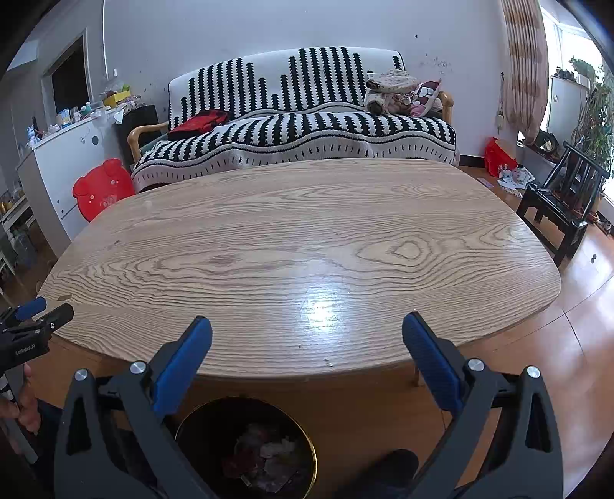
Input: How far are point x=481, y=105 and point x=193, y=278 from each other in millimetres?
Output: ~2366 mm
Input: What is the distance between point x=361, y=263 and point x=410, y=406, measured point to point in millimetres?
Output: ~483 mm
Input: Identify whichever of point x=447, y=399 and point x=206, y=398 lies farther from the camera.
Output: point x=206, y=398
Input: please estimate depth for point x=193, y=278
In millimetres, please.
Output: ~301 mm
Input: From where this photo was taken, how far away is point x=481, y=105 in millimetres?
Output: ~1333 mm
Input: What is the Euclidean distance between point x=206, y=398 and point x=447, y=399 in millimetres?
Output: ~704 mm
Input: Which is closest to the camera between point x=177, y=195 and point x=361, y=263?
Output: point x=361, y=263
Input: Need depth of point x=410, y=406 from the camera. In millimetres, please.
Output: ~486 mm
